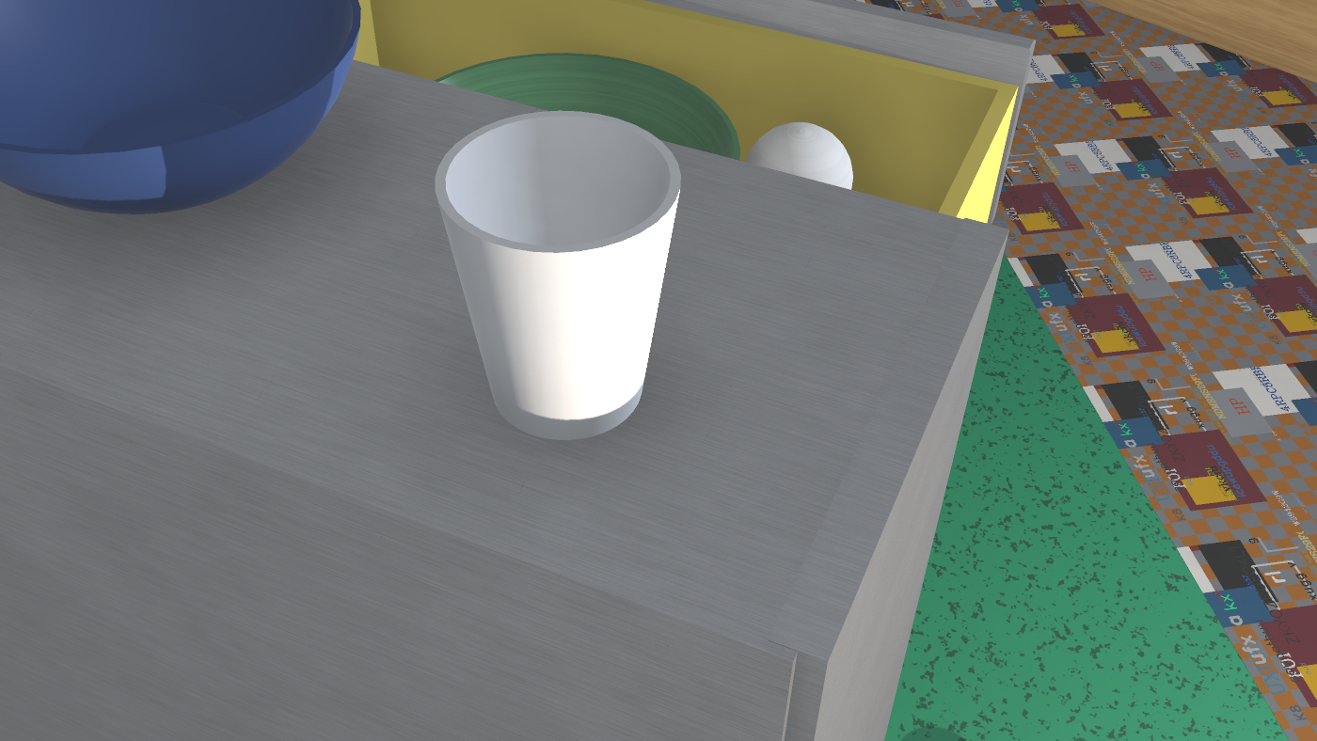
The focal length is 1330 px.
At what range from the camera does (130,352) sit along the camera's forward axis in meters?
0.44

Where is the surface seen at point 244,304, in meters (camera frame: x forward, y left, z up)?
(0.459, 0.143, 0.023)

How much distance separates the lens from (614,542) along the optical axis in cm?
38.5

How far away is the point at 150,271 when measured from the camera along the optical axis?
472 millimetres

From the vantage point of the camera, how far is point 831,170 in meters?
0.66

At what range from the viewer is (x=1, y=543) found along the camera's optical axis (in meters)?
0.53

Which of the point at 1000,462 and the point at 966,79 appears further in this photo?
the point at 1000,462

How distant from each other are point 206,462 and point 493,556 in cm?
10.4

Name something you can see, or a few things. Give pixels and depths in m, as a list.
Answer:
- cup (561, 298): 0.364 m

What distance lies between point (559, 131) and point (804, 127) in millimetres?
292

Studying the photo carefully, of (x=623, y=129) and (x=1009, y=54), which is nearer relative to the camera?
(x=623, y=129)

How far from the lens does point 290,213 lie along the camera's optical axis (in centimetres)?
49.8

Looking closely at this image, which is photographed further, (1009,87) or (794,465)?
(1009,87)

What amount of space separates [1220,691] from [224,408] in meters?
0.80

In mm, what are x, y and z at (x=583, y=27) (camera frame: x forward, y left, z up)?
(723, 41, 187)

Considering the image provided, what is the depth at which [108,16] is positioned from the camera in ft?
1.79

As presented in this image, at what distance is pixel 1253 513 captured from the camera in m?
2.23

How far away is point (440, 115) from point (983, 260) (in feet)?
0.75
